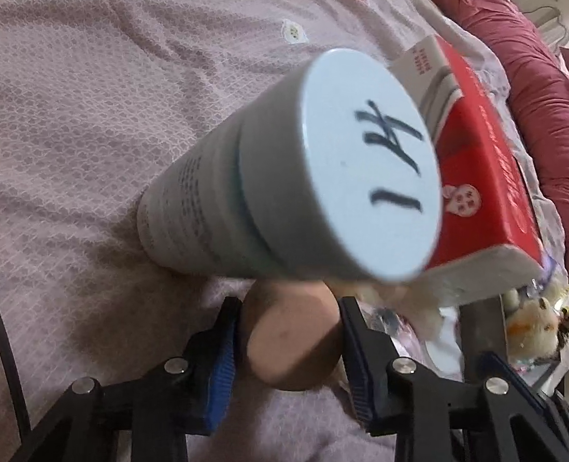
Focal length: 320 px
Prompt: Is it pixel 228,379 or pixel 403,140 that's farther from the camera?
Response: My answer is pixel 228,379.

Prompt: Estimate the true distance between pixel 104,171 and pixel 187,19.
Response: The distance is about 113 millimeters.

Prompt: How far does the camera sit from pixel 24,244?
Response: It's about 89 millimeters away.

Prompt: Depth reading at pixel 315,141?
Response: The camera is 46 millimeters from pixel 315,141.

